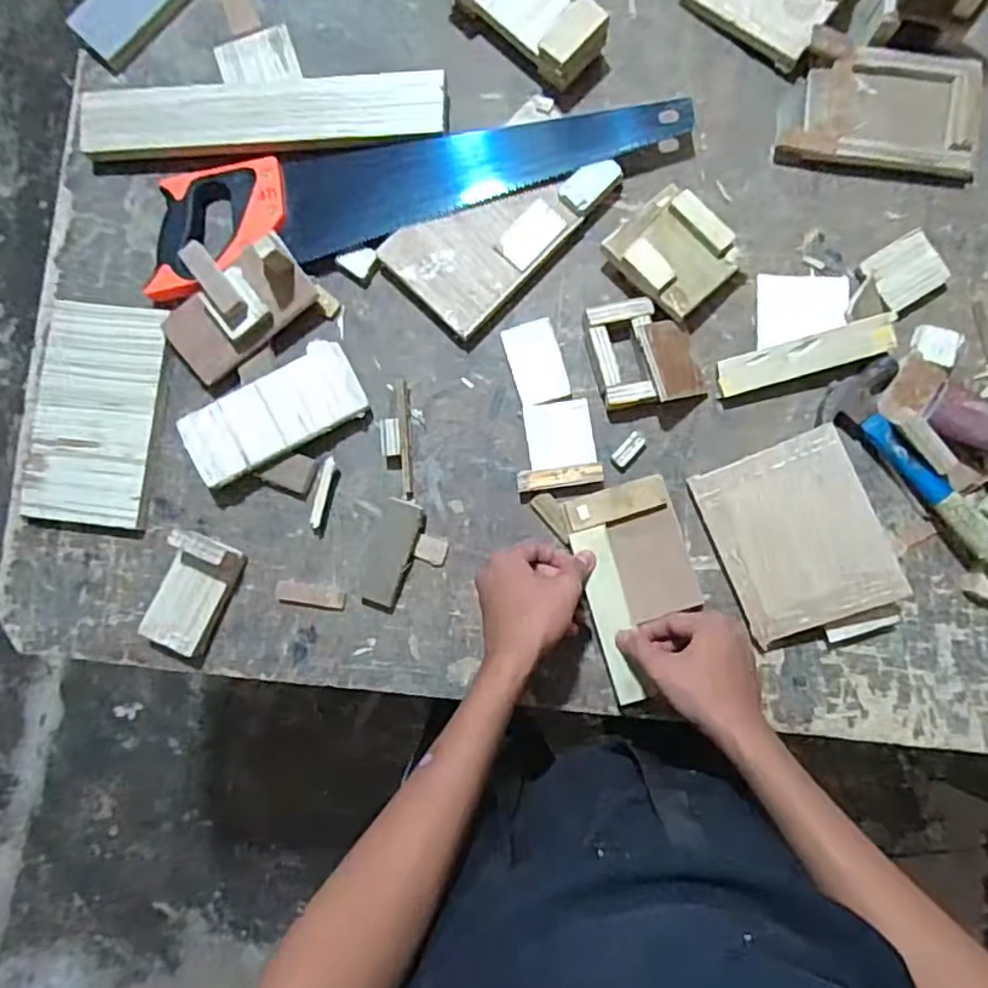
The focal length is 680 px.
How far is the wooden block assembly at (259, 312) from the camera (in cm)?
62.8
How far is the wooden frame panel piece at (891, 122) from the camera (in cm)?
64.1
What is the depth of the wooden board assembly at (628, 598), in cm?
61.4
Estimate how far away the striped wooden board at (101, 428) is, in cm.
64.6
